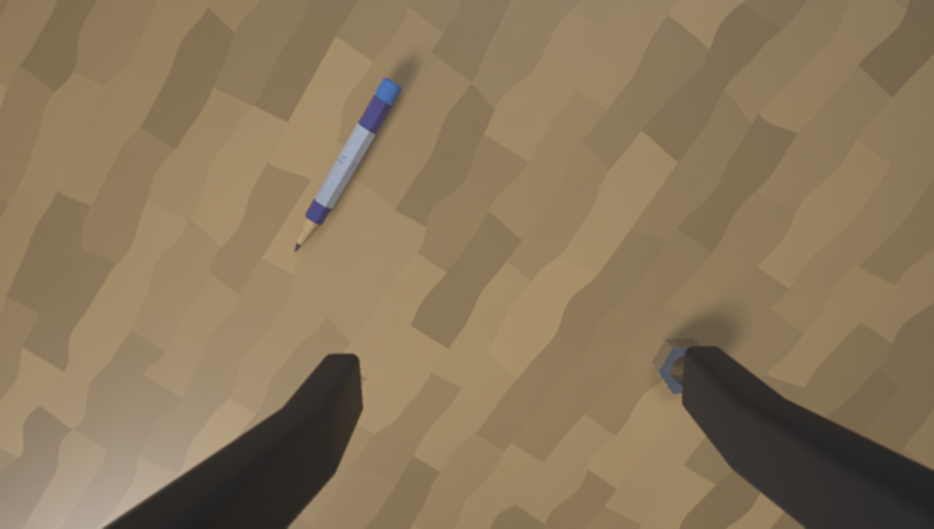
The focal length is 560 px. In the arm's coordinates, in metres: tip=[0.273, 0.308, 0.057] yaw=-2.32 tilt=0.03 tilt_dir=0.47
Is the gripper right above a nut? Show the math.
Nut: at (666, 358)
Going straight down, the gripper lands at: (507, 260)
Offset right in the picture ≈ 0.082 m
Offset up in the picture ≈ -0.050 m
Picture right, in the arm's axes = (cos(yaw), sin(yaw)) = (cos(-2.32), sin(-2.32)) = (-0.681, -0.732)
Picture up, in the arm's axes = (-sin(yaw), cos(yaw)) = (0.732, -0.681)
Move = offset right × picture right + offset up × picture up = 0.082 × (-0.681, -0.732) + (-0.050) × (0.732, -0.681) = (-0.092, -0.026) m
Goal = tip + move = (0.273, 0.308) + (-0.092, -0.026) = (0.181, 0.282) m
Length of the move = √((-0.092)² + (-0.026)²) = 0.096 m
Lined up (within 0.02 m)? 0.096 ≥ 0.02, so no
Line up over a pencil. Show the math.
Pencil: at (349, 158)
Going straight down, the gripper lands at: (507, 260)
Offset right in the picture ≈ -0.079 m
Offset up in the picture ≈ 0.056 m
Picture right, in the arm's axes = (cos(yaw), sin(yaw)) = (cos(-2.32), sin(-2.32)) = (-0.681, -0.732)
Picture up, in the arm's axes = (-sin(yaw), cos(yaw)) = (0.732, -0.681)
Move = offset right × picture right + offset up × picture up = -0.079 × (-0.681, -0.732) + 0.056 × (0.732, -0.681) = (0.095, 0.020) m
Goal = tip + move = (0.273, 0.308) + (0.095, 0.020) = (0.368, 0.328) m
Length of the move = √(0.095² + 0.020²) = 0.097 m
Lined up before the move (within 0.02 m)? 0.097 ≥ 0.02, so no
